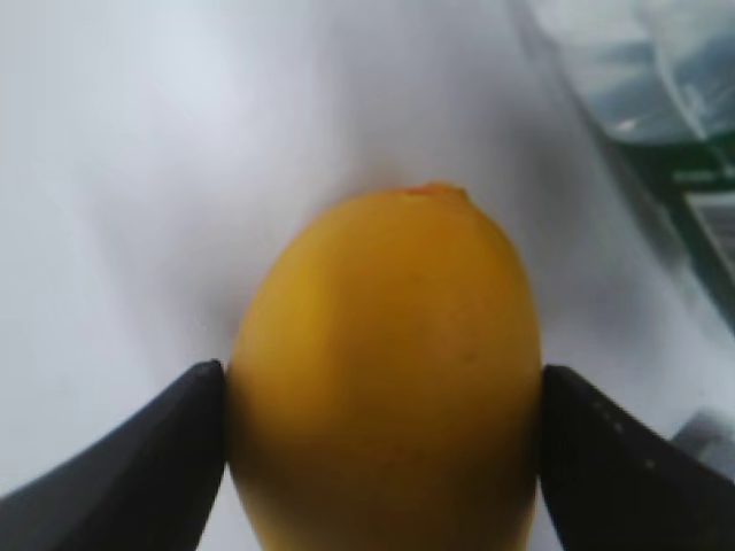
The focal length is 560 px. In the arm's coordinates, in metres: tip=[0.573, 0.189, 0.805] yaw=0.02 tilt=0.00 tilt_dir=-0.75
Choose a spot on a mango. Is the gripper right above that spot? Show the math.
Mango: pixel (385, 380)
Where the gripper would land: (380, 422)
Offset right in the picture: about 0.000 m
Offset up in the picture: about 0.024 m
Picture right, in the arm's axes = (cos(yaw), sin(yaw)) = (cos(0.02), sin(0.02)) = (1.000, 0.020)
Picture up, in the arm's axes = (-sin(yaw), cos(yaw)) = (-0.020, 1.000)
Move = offset right * picture right + offset up * picture up = 0.000 * (1.000, 0.020) + 0.024 * (-0.020, 1.000) = (0.000, 0.024) m
Target = tip + move = (0.573, 0.189) + (0.000, 0.024) = (0.573, 0.213) m
Length of the move = sqrt(0.000^2 + 0.024^2) = 0.024 m
Lined up (within 0.02 m)? 0.024 >= 0.02, so no
